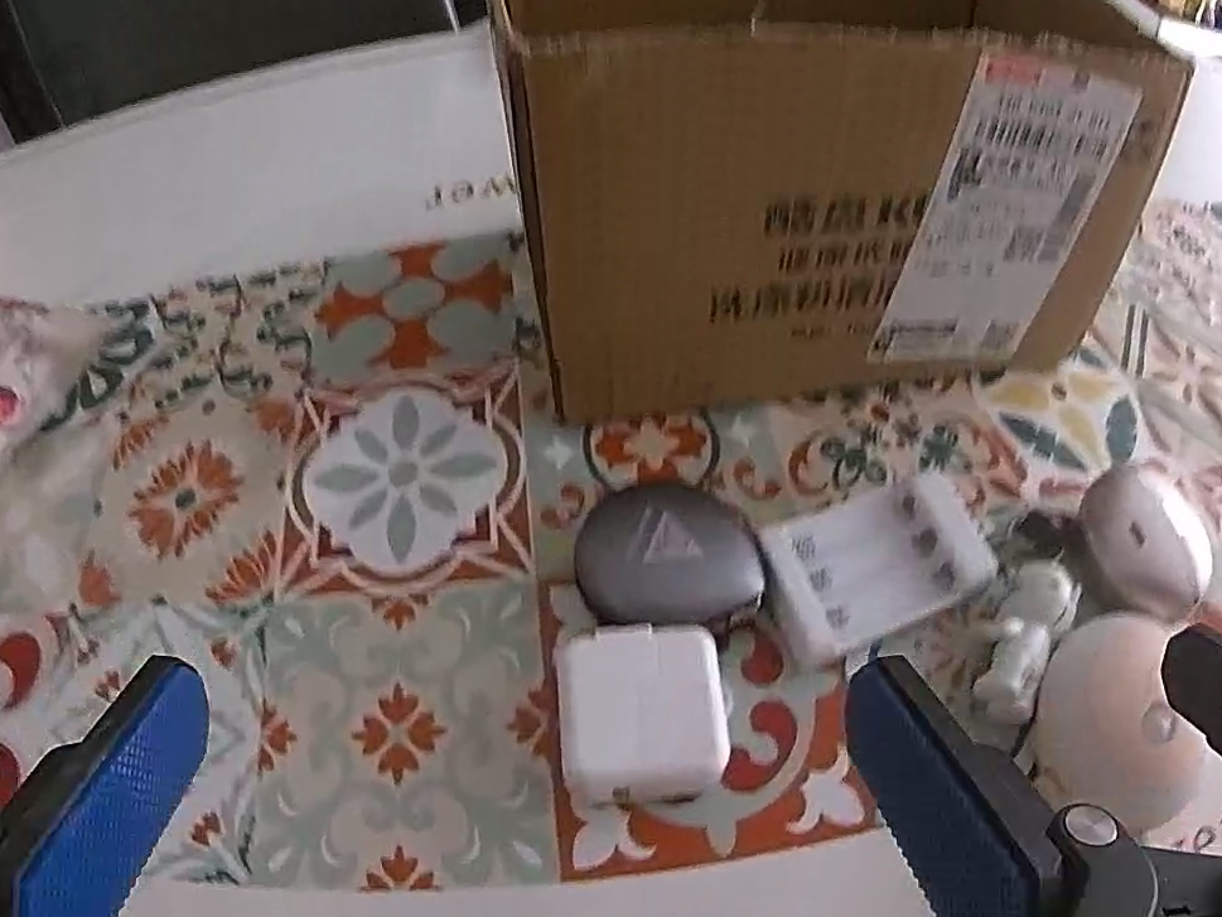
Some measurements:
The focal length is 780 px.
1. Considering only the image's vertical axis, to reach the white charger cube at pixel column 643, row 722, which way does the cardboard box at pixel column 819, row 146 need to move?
Down
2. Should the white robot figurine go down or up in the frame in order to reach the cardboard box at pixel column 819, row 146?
Up
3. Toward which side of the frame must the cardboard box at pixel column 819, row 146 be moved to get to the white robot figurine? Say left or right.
Right
